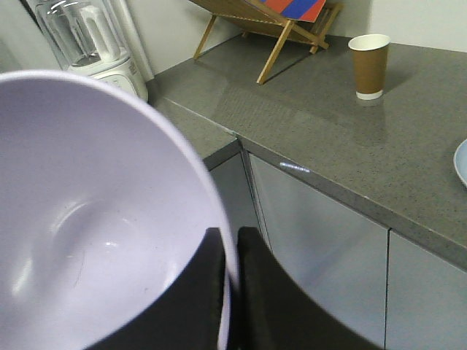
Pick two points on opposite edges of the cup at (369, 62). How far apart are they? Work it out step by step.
Actual span ≈ 14.5 cm
Edge pixels: (369, 34), (369, 99)
Span in the image = 99 − 34 = 65 px
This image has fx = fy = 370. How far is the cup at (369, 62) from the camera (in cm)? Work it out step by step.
Distance from the camera = focal length × actual span ÷ span in the image = 370 × 14.5 ÷ 65 = 82.5 cm
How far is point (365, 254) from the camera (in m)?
0.724
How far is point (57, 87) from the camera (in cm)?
12.0
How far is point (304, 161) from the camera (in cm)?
74.0
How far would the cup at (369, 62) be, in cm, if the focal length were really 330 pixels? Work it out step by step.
Distance from the camera = focal length × actual span ÷ span in the image = 330 × 14.5 ÷ 65 = 73.6 cm
